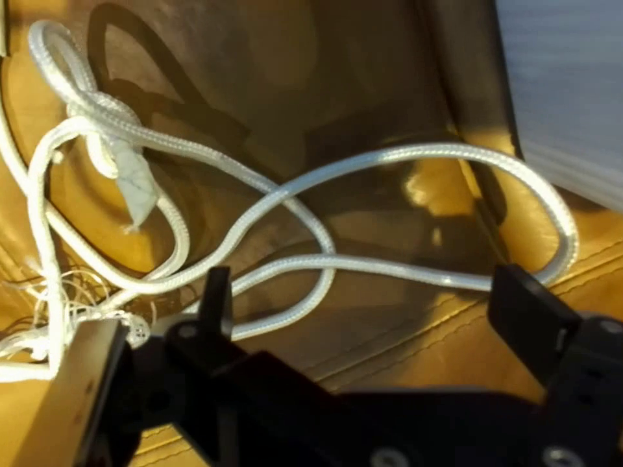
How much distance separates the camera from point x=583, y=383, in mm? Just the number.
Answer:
91
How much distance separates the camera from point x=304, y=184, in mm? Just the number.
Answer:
198
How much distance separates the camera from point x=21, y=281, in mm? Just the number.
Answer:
203
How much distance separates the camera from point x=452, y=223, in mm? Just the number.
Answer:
218
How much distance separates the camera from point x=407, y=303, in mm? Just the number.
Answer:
216
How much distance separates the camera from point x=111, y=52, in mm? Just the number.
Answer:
180
